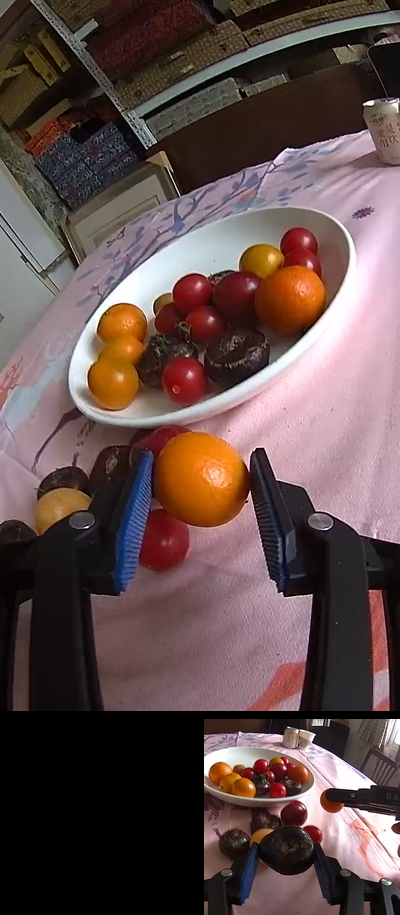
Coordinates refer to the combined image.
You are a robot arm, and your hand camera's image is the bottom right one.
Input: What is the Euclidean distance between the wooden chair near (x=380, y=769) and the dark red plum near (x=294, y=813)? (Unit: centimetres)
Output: 95.0
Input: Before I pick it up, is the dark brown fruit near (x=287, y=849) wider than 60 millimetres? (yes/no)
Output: no
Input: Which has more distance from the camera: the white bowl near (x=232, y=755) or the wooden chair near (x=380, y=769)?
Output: wooden chair
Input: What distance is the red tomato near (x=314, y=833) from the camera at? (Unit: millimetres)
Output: 186
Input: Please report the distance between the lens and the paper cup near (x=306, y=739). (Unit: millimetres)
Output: 557
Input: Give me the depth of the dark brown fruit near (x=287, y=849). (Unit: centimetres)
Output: 10.7
